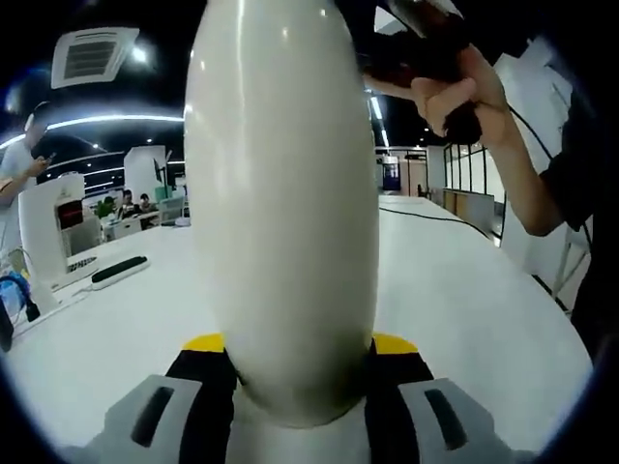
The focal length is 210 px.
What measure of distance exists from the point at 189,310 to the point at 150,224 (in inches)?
120.03

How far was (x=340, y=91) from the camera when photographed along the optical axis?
1.77 inches

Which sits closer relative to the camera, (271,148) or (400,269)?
(271,148)

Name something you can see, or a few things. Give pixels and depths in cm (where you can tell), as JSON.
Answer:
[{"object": "plain white table", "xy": [464, 309], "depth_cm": 13.4}, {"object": "water cup", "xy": [280, 203]}]

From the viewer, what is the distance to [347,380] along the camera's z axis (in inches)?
2.75

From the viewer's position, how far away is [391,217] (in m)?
0.537

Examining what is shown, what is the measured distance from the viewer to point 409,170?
4.690m

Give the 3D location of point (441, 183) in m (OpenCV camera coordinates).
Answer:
(3.664, -1.567, 4.696)

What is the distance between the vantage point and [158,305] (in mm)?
172

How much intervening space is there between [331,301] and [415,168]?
573.9 centimetres

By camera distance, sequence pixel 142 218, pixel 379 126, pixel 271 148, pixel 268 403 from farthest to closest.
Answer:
pixel 379 126, pixel 142 218, pixel 268 403, pixel 271 148

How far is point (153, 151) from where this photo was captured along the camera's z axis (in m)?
3.548

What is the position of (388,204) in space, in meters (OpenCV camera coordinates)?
(0.316, -0.141, 0.773)

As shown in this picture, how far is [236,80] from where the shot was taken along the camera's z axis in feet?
0.130

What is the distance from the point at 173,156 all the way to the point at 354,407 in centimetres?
576.8

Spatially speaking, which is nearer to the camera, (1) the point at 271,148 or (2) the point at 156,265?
(1) the point at 271,148

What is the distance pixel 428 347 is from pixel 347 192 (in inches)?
4.88

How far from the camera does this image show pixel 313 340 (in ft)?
0.190
